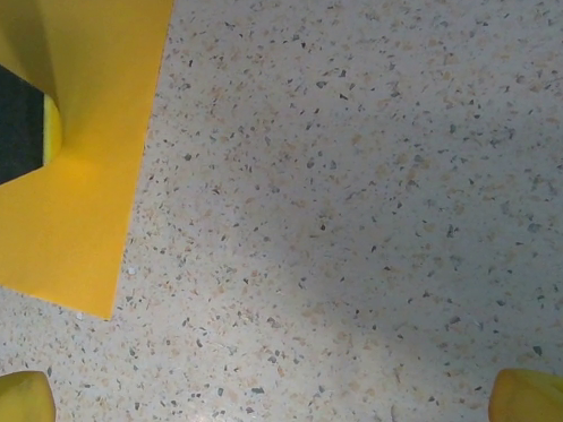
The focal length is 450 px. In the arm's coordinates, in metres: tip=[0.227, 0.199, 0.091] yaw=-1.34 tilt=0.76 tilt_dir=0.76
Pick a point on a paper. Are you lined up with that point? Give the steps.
Paper: at (84, 35)
Spot straight below the gripper: (363, 356)
Gap right in the image ~ -0.154 m
Gap up in the image ~ 0.176 m
Image right, in the arm's axes = (cos(yaw), sin(yaw)) = (cos(-1.34), sin(-1.34)) = (0.229, -0.973)
Image up, in the arm's axes = (-sin(yaw), cos(yaw)) = (0.973, 0.229)
Move = gap right * image right + gap up * image up = -0.154 * (0.229, -0.973) + 0.176 * (0.973, 0.229) = (0.136, 0.190) m
New position = tip + move = (0.227, 0.199) + (0.136, 0.190) = (0.363, 0.389) m
Distance to move = sqrt(0.136**2 + 0.190**2) = 0.234 m
Lined up (within 0.02 m)? 0.234 >= 0.02, so no
